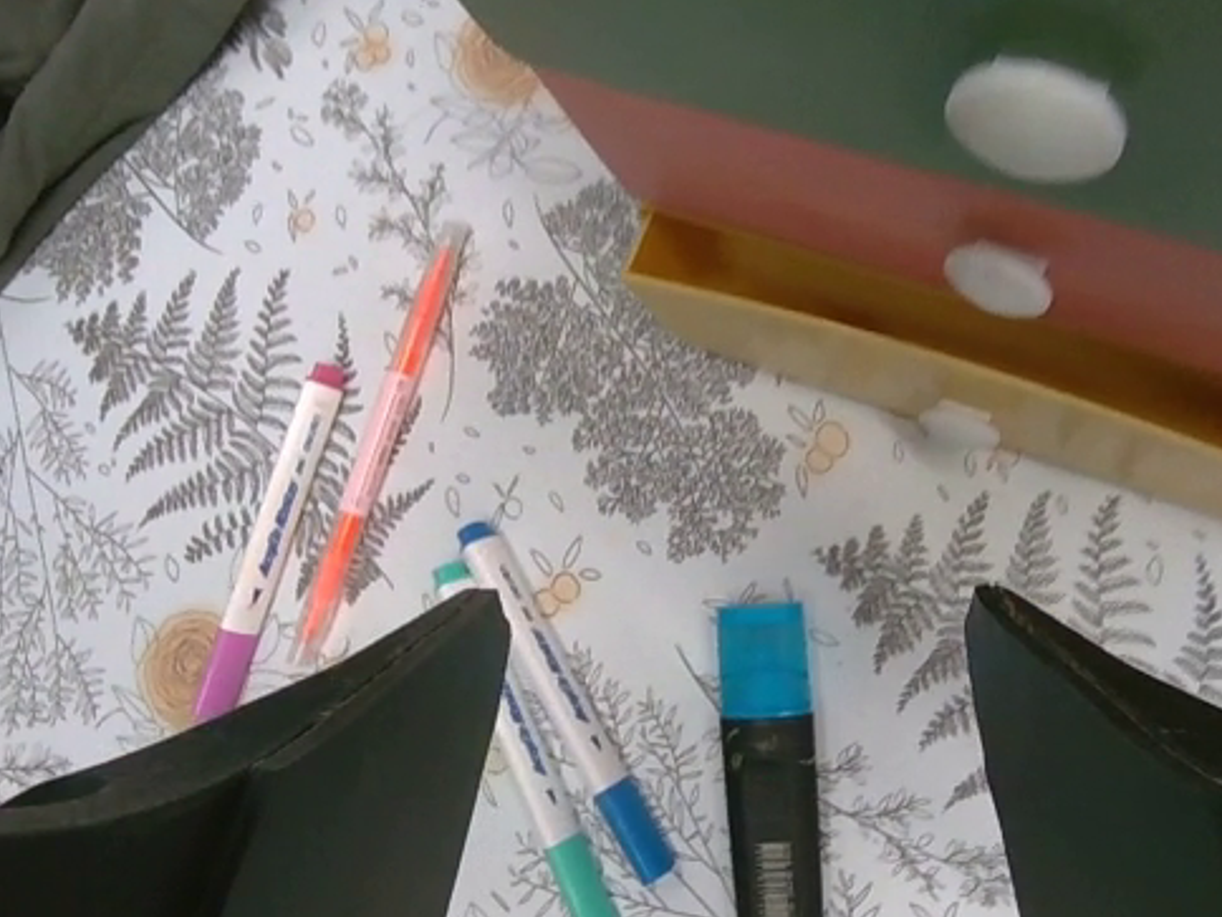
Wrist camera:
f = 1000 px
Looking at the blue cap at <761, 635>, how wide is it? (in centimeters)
2.5 cm
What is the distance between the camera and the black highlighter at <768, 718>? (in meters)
0.283 m
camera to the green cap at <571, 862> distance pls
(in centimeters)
29.5 cm
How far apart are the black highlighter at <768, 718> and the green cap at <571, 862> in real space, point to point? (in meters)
0.076 m
